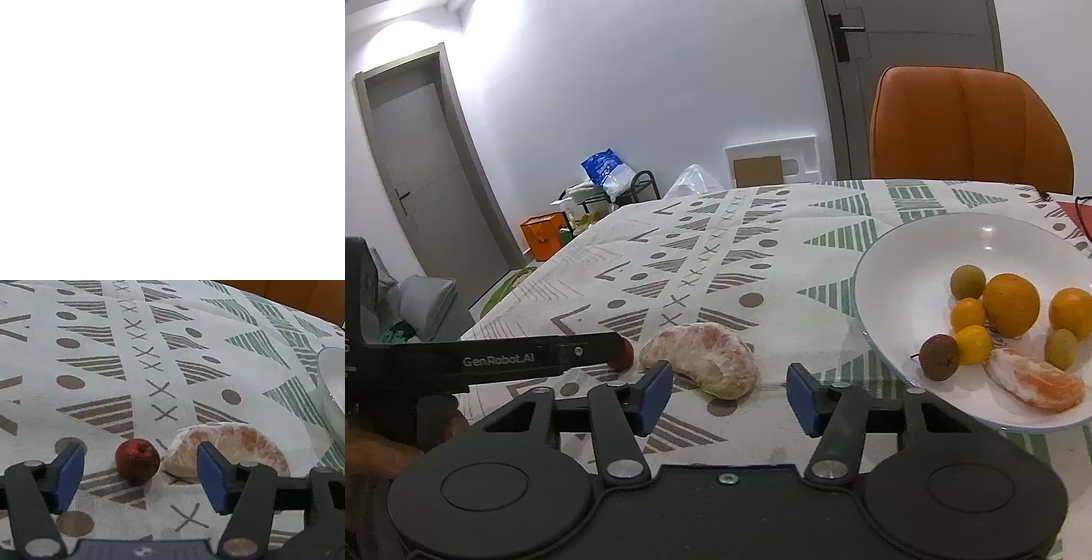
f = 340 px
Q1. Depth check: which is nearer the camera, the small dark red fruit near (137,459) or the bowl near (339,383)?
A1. the small dark red fruit

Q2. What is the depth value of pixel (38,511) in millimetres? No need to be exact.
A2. 75 millimetres

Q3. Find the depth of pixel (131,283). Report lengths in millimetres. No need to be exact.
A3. 363 millimetres

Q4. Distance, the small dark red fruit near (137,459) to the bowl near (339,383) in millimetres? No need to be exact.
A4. 271 millimetres

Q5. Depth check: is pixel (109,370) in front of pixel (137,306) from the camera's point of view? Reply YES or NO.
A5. YES

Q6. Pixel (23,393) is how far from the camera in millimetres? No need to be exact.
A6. 190 millimetres

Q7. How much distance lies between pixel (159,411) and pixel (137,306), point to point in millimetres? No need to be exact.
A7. 151 millimetres

